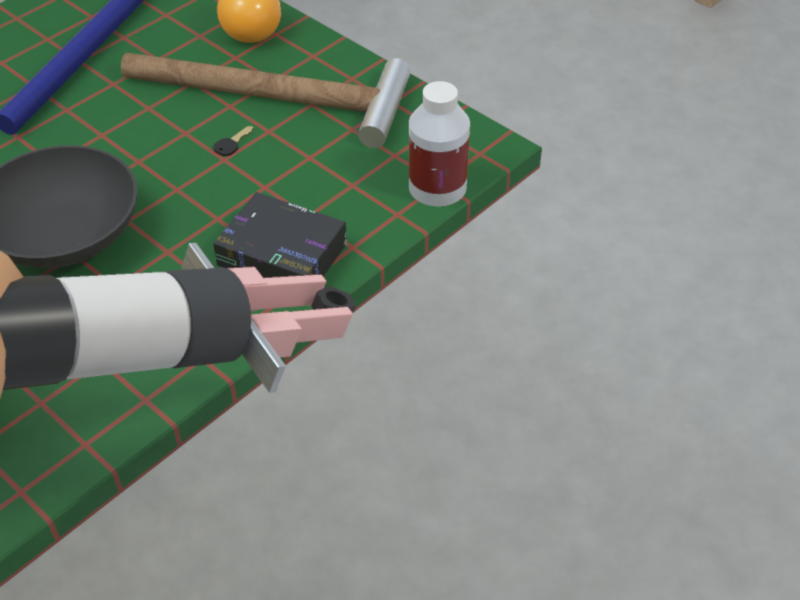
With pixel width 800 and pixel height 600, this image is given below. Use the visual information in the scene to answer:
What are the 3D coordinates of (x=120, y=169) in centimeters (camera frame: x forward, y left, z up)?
(101.9, 25.2, 11.8)

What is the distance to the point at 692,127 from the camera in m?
2.58

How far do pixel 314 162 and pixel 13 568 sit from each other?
0.46 meters

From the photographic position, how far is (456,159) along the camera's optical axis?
1000mm

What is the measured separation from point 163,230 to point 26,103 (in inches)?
8.60

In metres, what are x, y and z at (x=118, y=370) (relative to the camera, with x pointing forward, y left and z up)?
(0.687, 0.171, -0.043)

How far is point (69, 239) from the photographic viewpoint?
1.00 meters

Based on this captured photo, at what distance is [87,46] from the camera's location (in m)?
1.17

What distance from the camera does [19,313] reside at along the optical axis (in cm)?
63.1

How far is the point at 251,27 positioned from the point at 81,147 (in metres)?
0.24

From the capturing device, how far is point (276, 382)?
2.347 ft

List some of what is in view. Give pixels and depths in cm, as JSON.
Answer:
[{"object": "bowl", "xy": [63, 204], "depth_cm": 103.3}, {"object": "bottle", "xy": [438, 147], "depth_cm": 98.4}]

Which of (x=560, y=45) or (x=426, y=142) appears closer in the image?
(x=426, y=142)

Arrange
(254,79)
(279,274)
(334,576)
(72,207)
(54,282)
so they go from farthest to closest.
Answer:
(334,576) → (254,79) → (72,207) → (279,274) → (54,282)

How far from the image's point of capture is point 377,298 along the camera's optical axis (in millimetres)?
2227

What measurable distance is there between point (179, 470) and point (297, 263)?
1103 mm

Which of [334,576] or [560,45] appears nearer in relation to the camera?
[334,576]

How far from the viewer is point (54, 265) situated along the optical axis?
3.118ft
